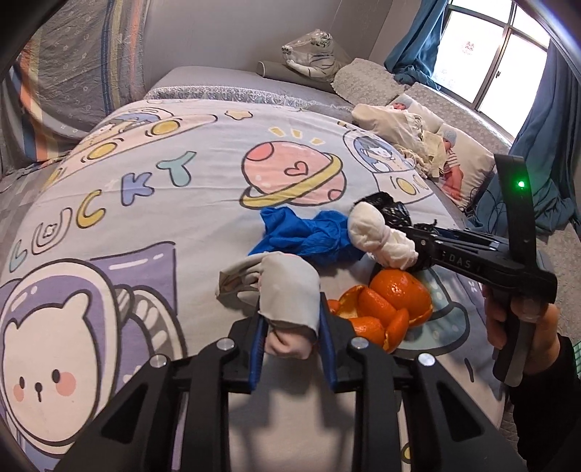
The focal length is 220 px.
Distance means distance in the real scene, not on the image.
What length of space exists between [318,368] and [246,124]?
371mm

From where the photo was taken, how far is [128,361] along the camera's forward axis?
0.099m

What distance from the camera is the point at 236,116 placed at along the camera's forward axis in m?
0.350

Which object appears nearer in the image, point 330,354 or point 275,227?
point 330,354

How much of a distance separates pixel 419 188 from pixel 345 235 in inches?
11.97

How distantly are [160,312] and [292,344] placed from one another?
0.095m

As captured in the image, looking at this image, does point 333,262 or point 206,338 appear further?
point 333,262

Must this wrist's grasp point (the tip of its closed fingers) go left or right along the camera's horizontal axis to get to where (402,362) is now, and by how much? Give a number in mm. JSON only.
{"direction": "right", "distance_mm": 41}

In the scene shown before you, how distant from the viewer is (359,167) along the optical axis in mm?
351

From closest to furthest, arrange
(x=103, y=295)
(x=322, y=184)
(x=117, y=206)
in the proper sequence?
(x=103, y=295)
(x=117, y=206)
(x=322, y=184)

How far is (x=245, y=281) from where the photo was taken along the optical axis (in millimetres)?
144

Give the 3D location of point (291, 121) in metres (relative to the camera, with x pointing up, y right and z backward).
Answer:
(0.249, 0.002, -0.395)

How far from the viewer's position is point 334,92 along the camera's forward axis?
172.3cm

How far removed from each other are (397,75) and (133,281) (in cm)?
200.4

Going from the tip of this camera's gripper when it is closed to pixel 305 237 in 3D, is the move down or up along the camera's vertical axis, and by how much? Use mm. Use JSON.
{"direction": "up", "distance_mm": 43}

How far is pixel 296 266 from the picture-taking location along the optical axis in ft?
0.370

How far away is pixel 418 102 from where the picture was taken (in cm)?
103.7

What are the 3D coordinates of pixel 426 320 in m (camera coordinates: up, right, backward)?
(-0.064, 0.118, -0.161)

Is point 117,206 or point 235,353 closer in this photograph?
point 235,353

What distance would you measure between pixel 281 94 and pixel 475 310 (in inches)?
54.49

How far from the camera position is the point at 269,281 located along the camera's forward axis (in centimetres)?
10.4

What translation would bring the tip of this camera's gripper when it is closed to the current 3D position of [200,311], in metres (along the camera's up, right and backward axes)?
(-0.009, -0.061, -0.007)

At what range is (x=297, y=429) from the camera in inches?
4.09

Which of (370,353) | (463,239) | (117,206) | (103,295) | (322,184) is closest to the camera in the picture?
(370,353)

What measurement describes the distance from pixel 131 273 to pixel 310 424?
16.4cm

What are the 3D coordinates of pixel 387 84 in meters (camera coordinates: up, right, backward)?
(1.284, 0.763, -1.294)

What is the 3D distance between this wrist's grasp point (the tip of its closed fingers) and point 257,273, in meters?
0.028
